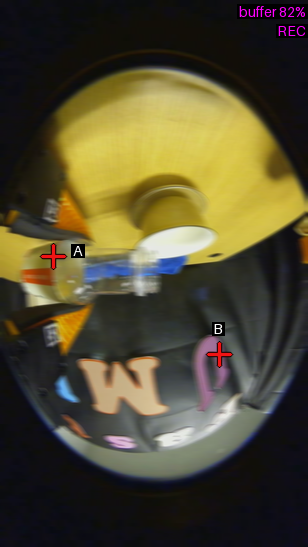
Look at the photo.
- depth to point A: 8 cm
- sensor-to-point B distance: 41 cm
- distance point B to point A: 72 cm
